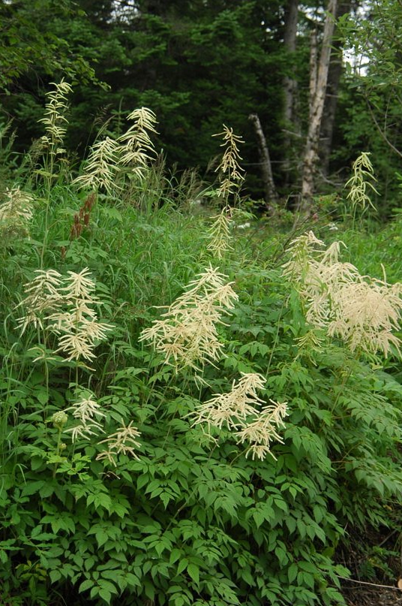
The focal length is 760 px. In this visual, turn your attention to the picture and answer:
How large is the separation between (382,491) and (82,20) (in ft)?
42.6

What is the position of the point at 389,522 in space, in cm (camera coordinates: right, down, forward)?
(120, 139, 486)

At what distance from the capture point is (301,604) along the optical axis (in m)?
3.94

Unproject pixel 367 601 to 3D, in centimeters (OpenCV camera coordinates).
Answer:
(99, 178, 457)

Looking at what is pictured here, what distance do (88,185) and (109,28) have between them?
40.7 ft

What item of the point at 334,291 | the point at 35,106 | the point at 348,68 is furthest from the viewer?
the point at 35,106

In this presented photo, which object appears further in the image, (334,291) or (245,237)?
(245,237)

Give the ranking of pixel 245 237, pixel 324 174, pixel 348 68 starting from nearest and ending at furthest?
pixel 348 68 < pixel 245 237 < pixel 324 174

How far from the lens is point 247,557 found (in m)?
3.95

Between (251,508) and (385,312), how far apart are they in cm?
125

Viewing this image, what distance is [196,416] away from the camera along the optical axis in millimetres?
4016

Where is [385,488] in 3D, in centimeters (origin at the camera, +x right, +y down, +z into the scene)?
(115, 116, 481)

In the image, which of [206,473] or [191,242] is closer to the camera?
[206,473]

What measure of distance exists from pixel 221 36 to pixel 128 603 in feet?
45.3

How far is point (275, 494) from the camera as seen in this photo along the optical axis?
13.0 feet

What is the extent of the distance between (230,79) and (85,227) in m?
12.3

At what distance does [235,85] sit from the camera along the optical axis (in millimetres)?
16334

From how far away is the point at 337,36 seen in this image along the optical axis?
5.40 m

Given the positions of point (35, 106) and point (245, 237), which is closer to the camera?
point (245, 237)

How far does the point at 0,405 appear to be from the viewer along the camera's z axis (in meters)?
3.78

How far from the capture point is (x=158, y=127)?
15730 mm

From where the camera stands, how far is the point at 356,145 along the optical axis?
21.3 metres

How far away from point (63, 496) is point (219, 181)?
275cm
